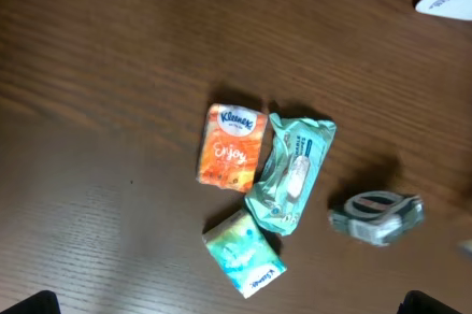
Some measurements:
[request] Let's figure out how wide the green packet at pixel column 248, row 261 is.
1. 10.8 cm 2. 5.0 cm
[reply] 2
